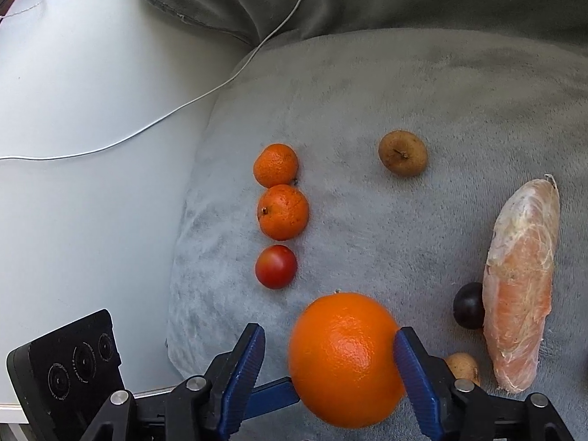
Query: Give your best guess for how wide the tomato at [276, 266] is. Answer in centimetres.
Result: 3.1 centimetres.
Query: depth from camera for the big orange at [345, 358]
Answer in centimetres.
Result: 11.7 centimetres.
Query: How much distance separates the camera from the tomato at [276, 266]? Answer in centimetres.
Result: 19.6 centimetres.
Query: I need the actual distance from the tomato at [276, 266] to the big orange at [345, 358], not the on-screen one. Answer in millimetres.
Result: 99 millimetres.
